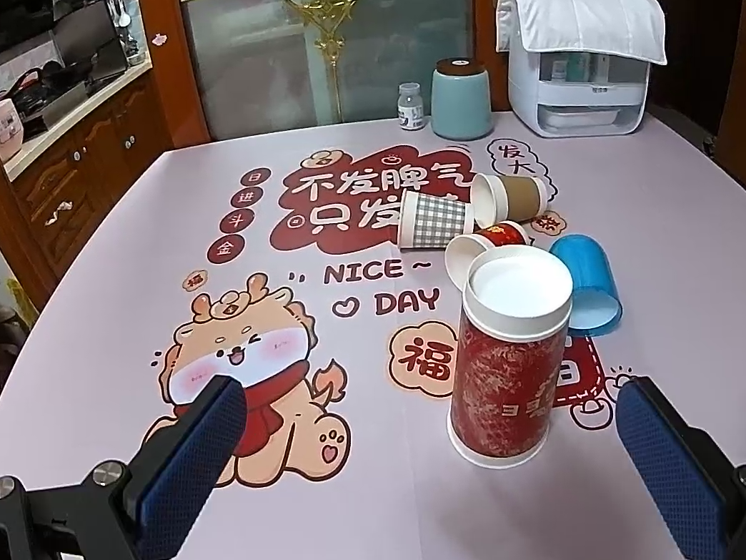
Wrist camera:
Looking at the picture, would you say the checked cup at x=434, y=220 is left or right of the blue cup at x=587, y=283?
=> left
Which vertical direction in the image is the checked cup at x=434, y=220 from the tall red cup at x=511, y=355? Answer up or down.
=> up
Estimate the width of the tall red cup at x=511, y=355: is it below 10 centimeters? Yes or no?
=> Yes.
